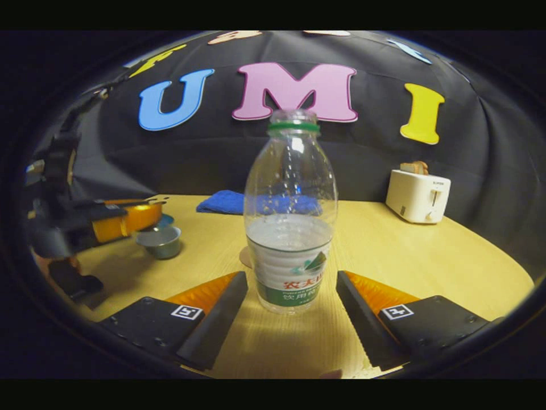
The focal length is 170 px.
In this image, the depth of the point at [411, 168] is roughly 414 millimetres.
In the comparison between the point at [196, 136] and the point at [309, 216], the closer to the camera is the point at [309, 216].
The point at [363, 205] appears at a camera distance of 558 millimetres.
